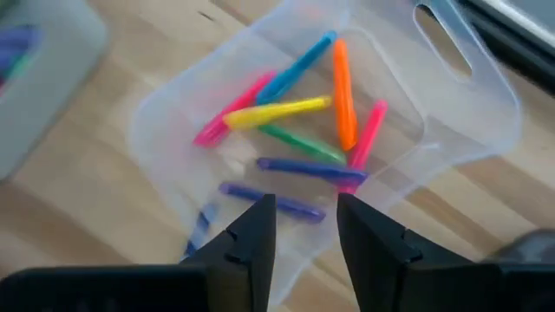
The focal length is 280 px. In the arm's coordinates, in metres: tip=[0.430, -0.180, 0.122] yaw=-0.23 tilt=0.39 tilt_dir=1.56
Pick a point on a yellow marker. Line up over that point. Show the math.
Yellow marker: pixel (255, 116)
Going straight down, the gripper lands at: (307, 181)
Error right in the image ≈ -0.039 m
Error up in the image ≈ 0.049 m
Image right, in the arm's axes = (cos(yaw), sin(yaw)) = (cos(-0.23), sin(-0.23)) = (0.974, -0.228)
Image up, in the arm's axes = (-sin(yaw), cos(yaw)) = (0.228, 0.974)
Move = error right · image right + error up · image up = -0.039 · (0.974, -0.228) + 0.049 · (0.228, 0.974) = (-0.027, 0.057) m
Goal = tip + move = (0.430, -0.180) + (-0.027, 0.057) = (0.403, -0.123) m
Distance to move = √((-0.027)² + 0.057²) = 0.063 m
Already lined up (within 0.02 m)? 0.063 ≥ 0.02, so no
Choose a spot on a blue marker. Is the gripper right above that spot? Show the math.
Blue marker: pixel (345, 177)
Going straight down, the gripper lands at: (307, 181)
Error right in the image ≈ 0.029 m
Error up in the image ≈ 0.004 m
Image right, in the arm's axes = (cos(yaw), sin(yaw)) = (cos(-0.23), sin(-0.23)) = (0.974, -0.228)
Image up, in the arm's axes = (-sin(yaw), cos(yaw)) = (0.228, 0.974)
Move = error right · image right + error up · image up = 0.029 · (0.974, -0.228) + 0.004 · (0.228, 0.974) = (0.029, -0.003) m
Goal = tip + move = (0.430, -0.180) + (0.029, -0.003) = (0.459, -0.183) m
Distance to move = √(0.029² + (-0.003)²) = 0.029 m
Lined up (within 0.02 m)? 0.029 ≥ 0.02, so no
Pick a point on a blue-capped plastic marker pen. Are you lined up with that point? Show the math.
Blue-capped plastic marker pen: pixel (286, 79)
Going straight down, the gripper lands at: (307, 181)
Error right in the image ≈ -0.017 m
Error up in the image ≈ 0.080 m
Image right, in the arm's axes = (cos(yaw), sin(yaw)) = (cos(-0.23), sin(-0.23)) = (0.974, -0.228)
Image up, in the arm's axes = (-sin(yaw), cos(yaw)) = (0.228, 0.974)
Move = error right · image right + error up · image up = -0.017 · (0.974, -0.228) + 0.080 · (0.228, 0.974) = (0.002, 0.082) m
Goal = tip + move = (0.430, -0.180) + (0.002, 0.082) = (0.432, -0.098) m
Distance to move = √(0.002² + 0.082²) = 0.082 m
Lined up (within 0.02 m)? 0.082 ≥ 0.02, so no
